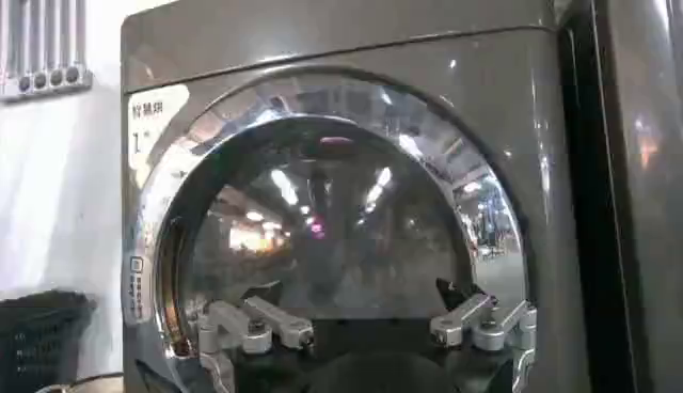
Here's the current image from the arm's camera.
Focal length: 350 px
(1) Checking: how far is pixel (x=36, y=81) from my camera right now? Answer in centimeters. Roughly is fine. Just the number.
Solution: 162
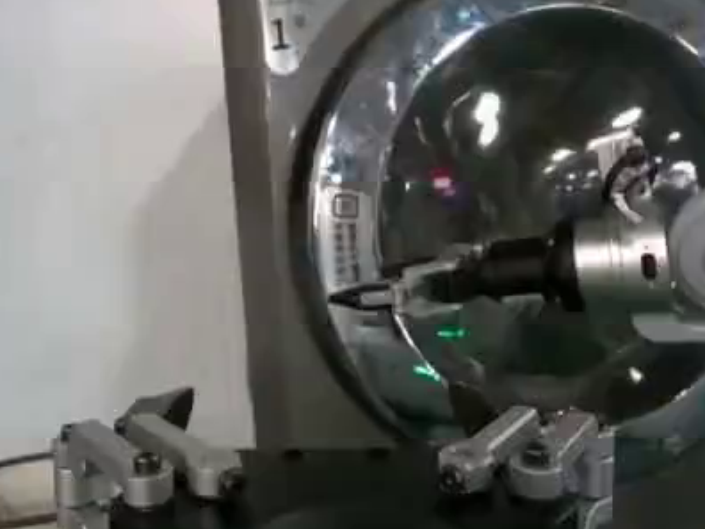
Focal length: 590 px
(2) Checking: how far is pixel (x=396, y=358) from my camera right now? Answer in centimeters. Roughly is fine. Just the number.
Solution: 61
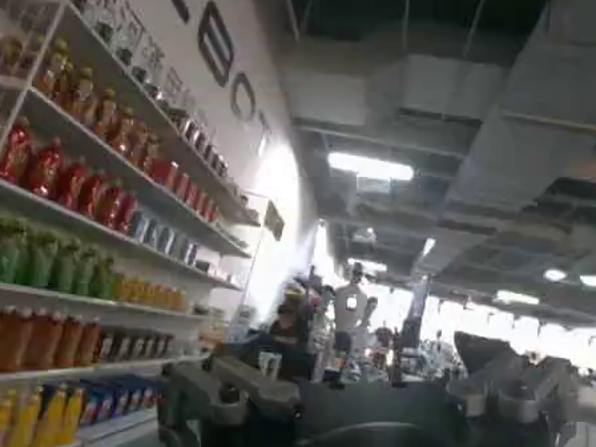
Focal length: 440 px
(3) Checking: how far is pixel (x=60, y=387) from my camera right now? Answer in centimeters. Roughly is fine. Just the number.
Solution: 204
